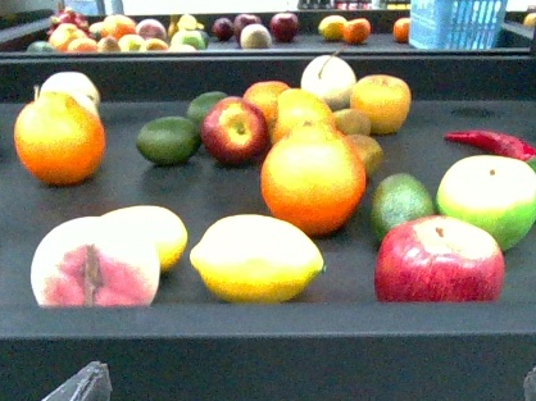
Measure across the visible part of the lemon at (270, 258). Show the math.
True size ~ 9.1 cm
Opposite edges: (190, 258), (323, 258)
Size in the image = 323 - 190 = 133 px
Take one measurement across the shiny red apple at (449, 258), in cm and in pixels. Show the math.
True size ~ 7.7 cm
Opposite edges: (377, 258), (503, 258)
Size in the image = 503 - 377 = 126 px
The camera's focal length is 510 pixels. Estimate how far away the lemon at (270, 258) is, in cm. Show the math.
Distance from the camera = focal length * true size / size in the image = 510 * 9.1 / 133 = 34.9 cm
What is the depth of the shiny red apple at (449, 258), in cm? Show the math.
Distance from the camera = focal length * true size / size in the image = 510 * 7.7 / 126 = 31.2 cm
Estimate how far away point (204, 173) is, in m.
0.599
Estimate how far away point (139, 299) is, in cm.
32.8
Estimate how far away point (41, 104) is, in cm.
54.9
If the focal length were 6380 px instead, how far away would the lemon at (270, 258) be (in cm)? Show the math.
Distance from the camera = focal length * true size / size in the image = 6380 * 9.1 / 133 = 436.5 cm
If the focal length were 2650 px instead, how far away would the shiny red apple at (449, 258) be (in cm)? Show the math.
Distance from the camera = focal length * true size / size in the image = 2650 * 7.7 / 126 = 161.9 cm
